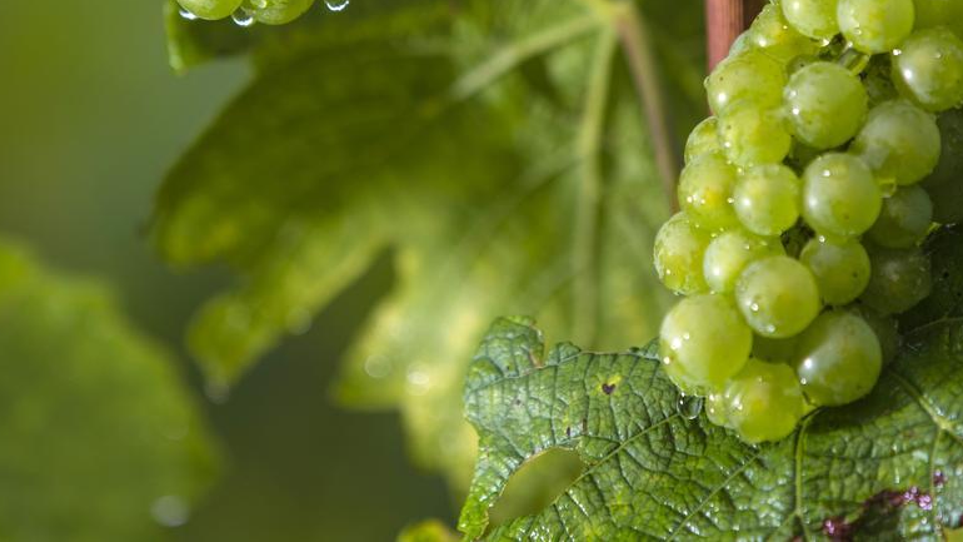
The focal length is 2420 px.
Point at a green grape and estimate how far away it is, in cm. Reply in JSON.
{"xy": [704, 342], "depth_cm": 34.4}
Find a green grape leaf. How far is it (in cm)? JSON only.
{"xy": [14, 404], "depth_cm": 64.6}
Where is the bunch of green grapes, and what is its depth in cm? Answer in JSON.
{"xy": [904, 68], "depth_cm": 34.7}
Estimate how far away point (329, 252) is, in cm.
55.0
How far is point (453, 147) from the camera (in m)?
0.54
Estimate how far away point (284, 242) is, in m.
0.54
